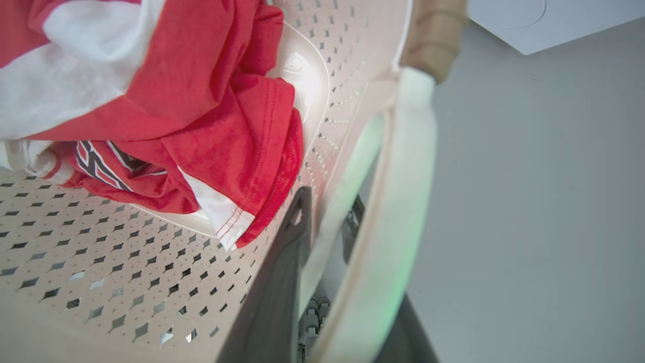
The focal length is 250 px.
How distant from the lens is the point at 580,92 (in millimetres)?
409

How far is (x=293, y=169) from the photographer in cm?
21.7

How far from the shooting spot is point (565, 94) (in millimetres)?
411

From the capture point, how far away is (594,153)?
0.418 meters

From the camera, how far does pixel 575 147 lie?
416 mm

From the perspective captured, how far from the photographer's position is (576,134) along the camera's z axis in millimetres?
416
